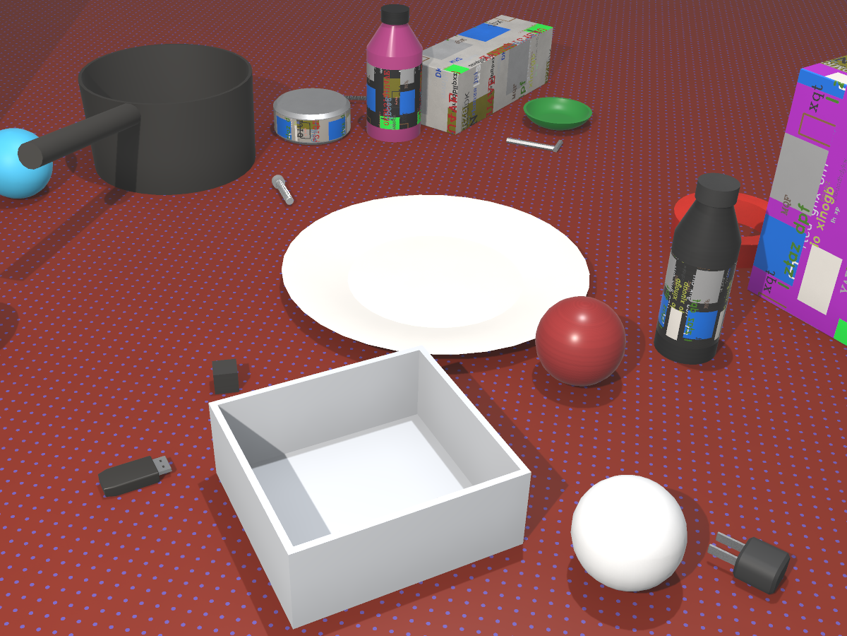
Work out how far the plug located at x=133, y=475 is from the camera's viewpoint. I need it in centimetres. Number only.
66.2

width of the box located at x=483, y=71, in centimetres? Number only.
10.3

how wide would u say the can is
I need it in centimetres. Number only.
8.3

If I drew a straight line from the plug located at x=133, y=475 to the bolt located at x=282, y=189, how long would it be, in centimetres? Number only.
41.4

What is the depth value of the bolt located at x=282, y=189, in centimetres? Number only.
100.4

